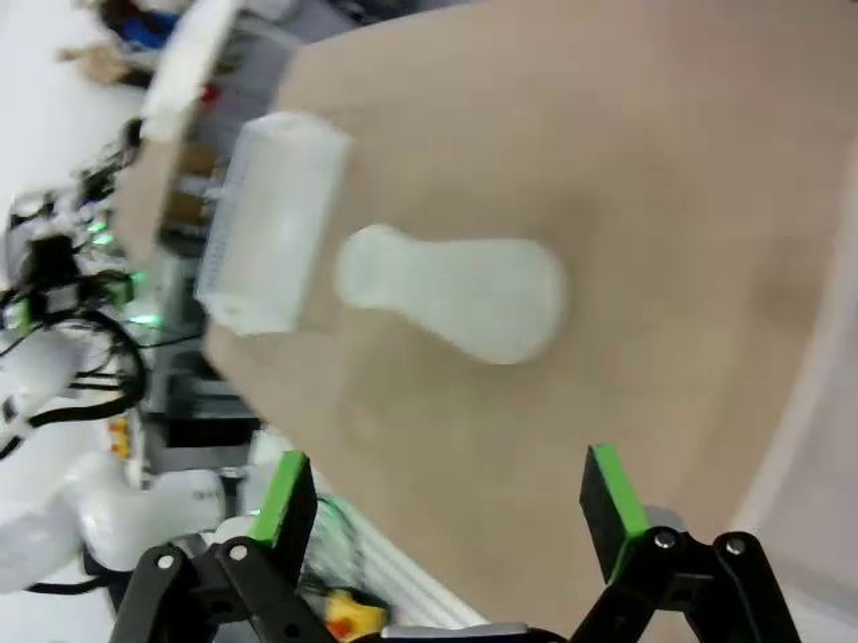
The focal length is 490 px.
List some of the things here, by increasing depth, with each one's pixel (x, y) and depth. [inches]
white plastic bin: [802, 505], 9.2 in
white plastic bottle: [502, 300], 13.0 in
white plastic bin: [284, 173], 28.4 in

